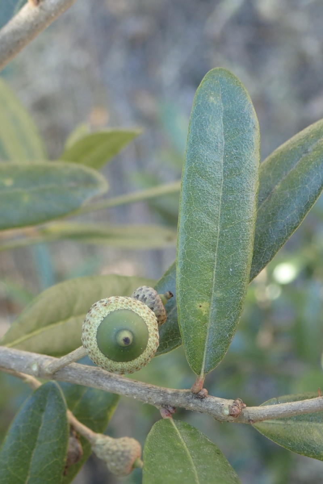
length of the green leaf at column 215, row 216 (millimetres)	55
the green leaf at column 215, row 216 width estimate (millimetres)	14
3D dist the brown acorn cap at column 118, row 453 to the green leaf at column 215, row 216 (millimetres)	51
